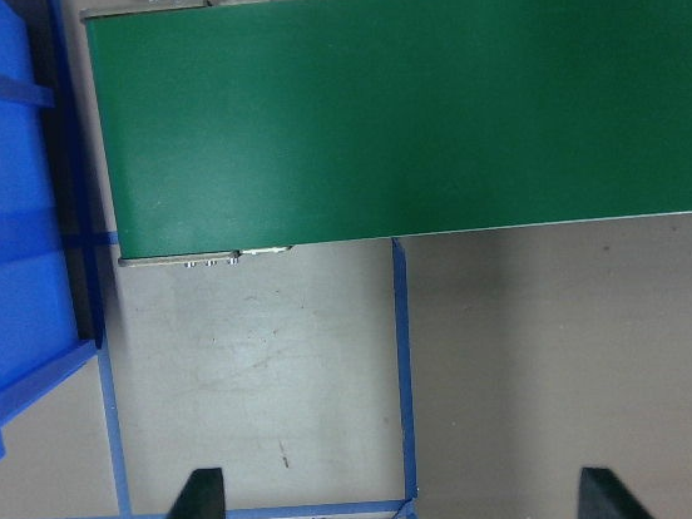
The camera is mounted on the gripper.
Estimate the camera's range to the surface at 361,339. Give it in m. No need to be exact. 0.46 m, roughly.
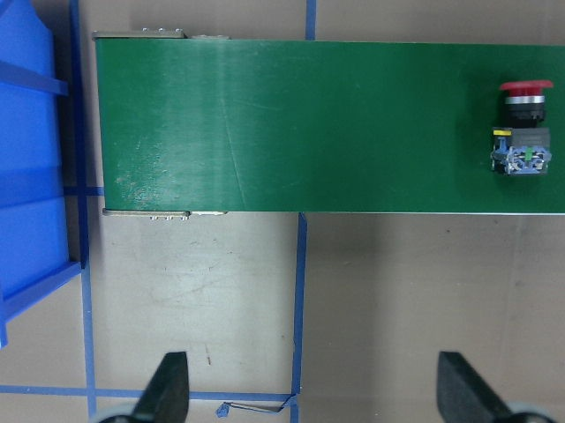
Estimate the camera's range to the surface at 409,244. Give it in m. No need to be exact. 0.45 m, roughly.
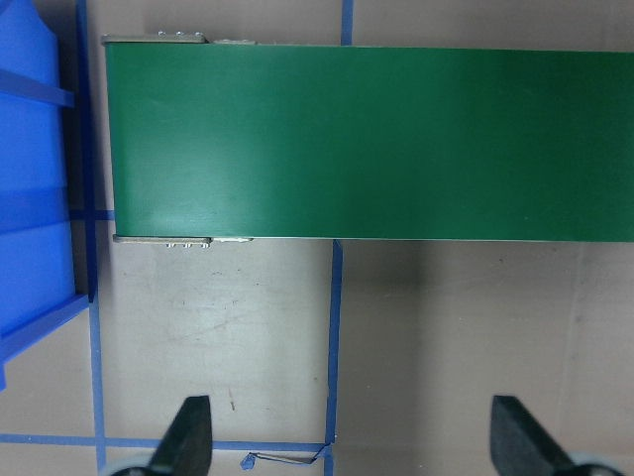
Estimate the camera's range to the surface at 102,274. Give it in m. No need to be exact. 0.45 m, roughly.
